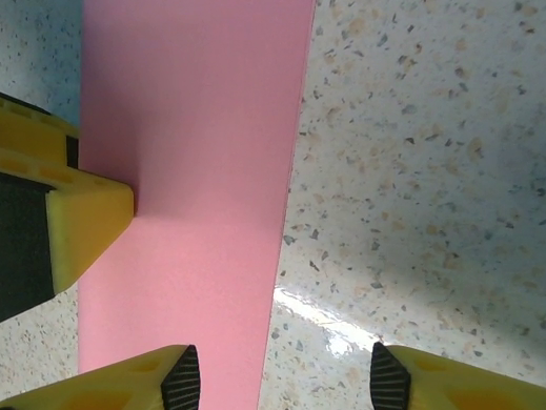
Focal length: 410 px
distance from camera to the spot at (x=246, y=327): 14.8 cm
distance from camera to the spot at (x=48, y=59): 20.1 cm
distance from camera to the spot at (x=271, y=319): 14.2 cm
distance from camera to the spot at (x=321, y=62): 12.3 cm
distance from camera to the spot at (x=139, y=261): 17.2 cm
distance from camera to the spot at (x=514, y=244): 10.0 cm
